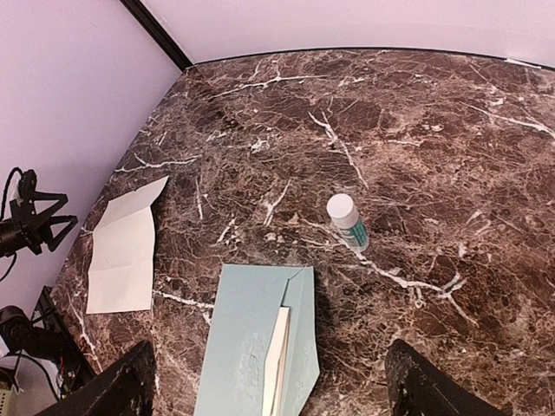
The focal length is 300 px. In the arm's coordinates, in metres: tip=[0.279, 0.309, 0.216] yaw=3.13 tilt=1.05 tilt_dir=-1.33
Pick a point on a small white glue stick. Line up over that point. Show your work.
Small white glue stick: at (342, 210)
Where the gripper would land: (357, 363)
Error right in the picture: about 0.013 m (as if seen from straight overhead; perspective puts the point's pixel left of the landing spot)
Error up in the picture: about 0.121 m
Picture right, in the arm's axes = (cos(yaw), sin(yaw)) = (cos(3.13), sin(3.13)) = (-1.000, 0.012)
Picture up, in the arm's axes = (-sin(yaw), cos(yaw)) = (-0.012, -1.000)
Move = error right * picture right + error up * picture up = 0.013 * (-1.000, 0.012) + 0.121 * (-0.012, -1.000) = (-0.014, -0.121) m
Goal = tip + move = (0.279, 0.309) + (-0.014, -0.121) = (0.265, 0.188) m
Length of the move = sqrt((-0.014)^2 + (-0.121)^2) = 0.122 m
Lined up before the move (within 0.02 m)? 0.122 >= 0.02, so no
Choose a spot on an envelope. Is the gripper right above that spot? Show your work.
Envelope: at (253, 292)
Where the gripper would land: (357, 363)
Error right in the picture: about -0.113 m
Error up in the picture: about 0.089 m
Picture right, in the arm's axes = (cos(yaw), sin(yaw)) = (cos(3.13), sin(3.13)) = (-1.000, 0.012)
Picture up, in the arm's axes = (-sin(yaw), cos(yaw)) = (-0.012, -1.000)
Move = error right * picture right + error up * picture up = -0.113 * (-1.000, 0.012) + 0.089 * (-0.012, -1.000) = (0.112, -0.090) m
Goal = tip + move = (0.279, 0.309) + (0.112, -0.090) = (0.391, 0.219) m
Length of the move = sqrt(0.112^2 + (-0.090)^2) = 0.144 m
Lined up (within 0.02 m)? 0.144 >= 0.02, so no
